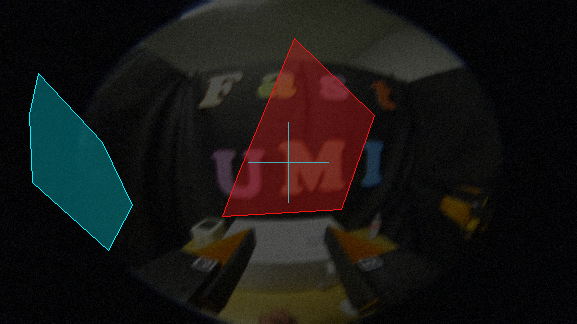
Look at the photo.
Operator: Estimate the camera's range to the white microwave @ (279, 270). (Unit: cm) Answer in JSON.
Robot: {"result_cm": 25.2}
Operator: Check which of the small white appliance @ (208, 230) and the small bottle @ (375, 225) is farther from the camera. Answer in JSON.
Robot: {"result": "small bottle"}
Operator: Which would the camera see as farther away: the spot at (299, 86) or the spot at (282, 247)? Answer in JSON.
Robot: {"result": "spot at (299, 86)"}
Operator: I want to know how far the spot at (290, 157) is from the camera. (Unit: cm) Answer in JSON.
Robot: {"result_cm": 71.3}
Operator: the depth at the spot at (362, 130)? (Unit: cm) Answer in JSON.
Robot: {"result_cm": 72.1}
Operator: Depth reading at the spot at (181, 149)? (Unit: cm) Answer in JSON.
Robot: {"result_cm": 70.0}
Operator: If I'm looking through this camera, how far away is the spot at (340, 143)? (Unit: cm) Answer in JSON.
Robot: {"result_cm": 70.7}
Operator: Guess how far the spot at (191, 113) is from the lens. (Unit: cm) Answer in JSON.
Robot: {"result_cm": 70.0}
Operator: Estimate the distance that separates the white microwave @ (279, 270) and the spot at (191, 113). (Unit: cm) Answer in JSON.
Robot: {"result_cm": 98.3}
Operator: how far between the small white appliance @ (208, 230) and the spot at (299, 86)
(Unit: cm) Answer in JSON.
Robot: {"result_cm": 97.6}
